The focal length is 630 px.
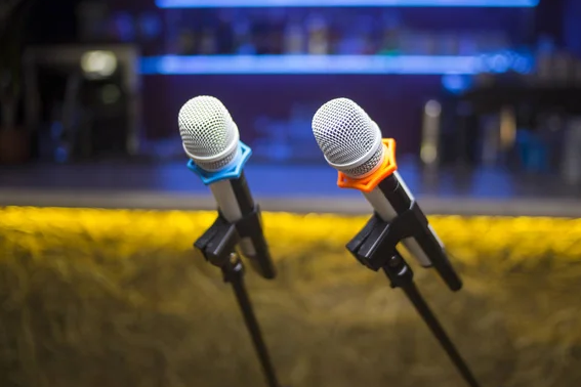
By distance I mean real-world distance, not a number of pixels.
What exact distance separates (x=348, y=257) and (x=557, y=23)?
2380mm

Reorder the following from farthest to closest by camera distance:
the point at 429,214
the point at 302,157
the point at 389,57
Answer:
the point at 389,57 > the point at 302,157 > the point at 429,214

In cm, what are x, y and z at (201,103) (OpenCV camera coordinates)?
(-14, -14, 98)

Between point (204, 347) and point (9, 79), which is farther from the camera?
point (9, 79)

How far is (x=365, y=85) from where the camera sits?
12.2 feet

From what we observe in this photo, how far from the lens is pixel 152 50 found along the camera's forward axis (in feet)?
12.0

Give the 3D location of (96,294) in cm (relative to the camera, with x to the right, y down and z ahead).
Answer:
(-60, 31, 194)

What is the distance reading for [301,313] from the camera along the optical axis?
1.92 meters

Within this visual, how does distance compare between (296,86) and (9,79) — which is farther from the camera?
(296,86)

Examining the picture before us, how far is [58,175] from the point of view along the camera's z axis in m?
2.05

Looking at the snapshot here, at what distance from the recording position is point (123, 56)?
119 inches

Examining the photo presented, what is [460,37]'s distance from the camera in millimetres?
3573

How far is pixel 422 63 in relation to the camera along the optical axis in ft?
11.8

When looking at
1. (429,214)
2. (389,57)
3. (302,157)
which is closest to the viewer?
(429,214)

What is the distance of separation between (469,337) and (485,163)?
0.74m

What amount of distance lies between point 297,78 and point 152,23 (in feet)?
2.96

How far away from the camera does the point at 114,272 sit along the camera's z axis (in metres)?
1.92

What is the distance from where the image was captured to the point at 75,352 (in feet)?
6.46

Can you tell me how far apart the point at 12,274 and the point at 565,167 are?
5.88 ft

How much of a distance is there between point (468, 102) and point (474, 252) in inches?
39.9

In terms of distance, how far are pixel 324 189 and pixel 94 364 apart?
91 cm

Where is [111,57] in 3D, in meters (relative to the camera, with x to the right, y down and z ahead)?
(-0.87, -0.66, 3.03)

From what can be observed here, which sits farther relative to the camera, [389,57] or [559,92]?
[389,57]
